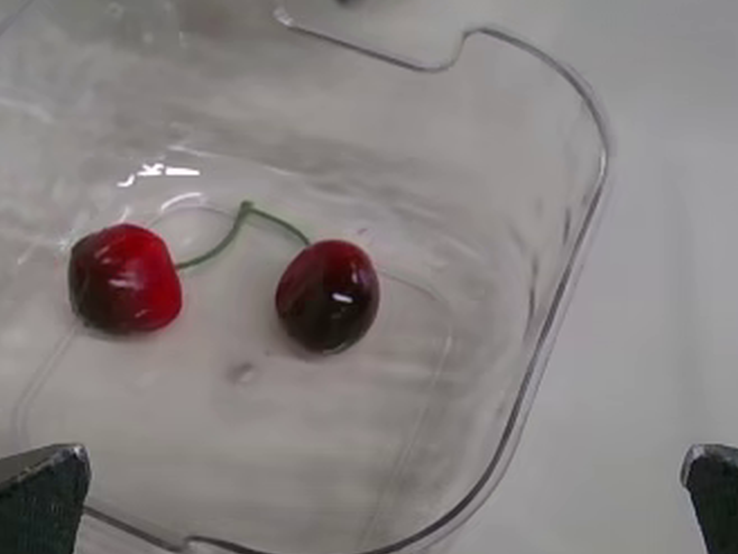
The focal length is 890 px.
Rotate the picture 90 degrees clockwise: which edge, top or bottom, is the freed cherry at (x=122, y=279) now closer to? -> top
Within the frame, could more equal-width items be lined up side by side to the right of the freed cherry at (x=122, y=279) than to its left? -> yes
